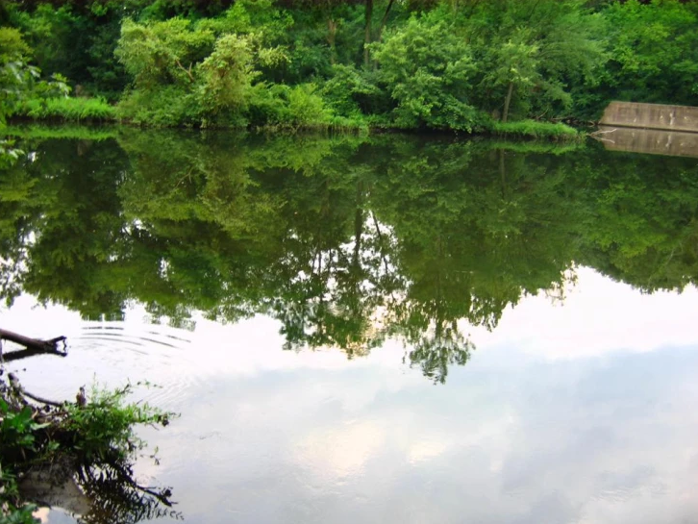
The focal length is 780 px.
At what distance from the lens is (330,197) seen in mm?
14901

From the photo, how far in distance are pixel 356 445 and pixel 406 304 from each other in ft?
11.3

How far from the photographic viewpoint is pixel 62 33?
120ft

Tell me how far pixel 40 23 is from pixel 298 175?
2120 centimetres

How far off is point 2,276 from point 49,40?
3131 cm

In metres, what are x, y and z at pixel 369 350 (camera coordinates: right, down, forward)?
(0.19, 0.80, 7.01)

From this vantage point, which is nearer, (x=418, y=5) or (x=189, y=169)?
(x=189, y=169)

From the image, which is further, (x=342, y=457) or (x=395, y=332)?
(x=395, y=332)

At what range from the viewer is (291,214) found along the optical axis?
13.0 metres

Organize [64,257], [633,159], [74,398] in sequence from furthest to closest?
[633,159] → [64,257] → [74,398]

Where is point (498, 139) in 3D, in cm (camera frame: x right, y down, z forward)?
(616, -503, 3197)

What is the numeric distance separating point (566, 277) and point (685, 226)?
17.6ft

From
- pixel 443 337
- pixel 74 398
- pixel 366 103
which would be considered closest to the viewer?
pixel 74 398

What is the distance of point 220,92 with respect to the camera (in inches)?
1091

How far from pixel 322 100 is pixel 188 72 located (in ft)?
18.0

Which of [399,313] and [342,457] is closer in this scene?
[342,457]

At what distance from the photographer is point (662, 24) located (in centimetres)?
4029

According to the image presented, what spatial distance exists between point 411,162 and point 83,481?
17745mm

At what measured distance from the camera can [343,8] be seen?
119 ft

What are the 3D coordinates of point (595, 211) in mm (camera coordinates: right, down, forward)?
(4891, -1011, 15382)

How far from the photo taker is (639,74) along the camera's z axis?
41.9 metres

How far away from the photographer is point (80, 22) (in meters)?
36.7

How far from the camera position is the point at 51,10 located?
1415 inches
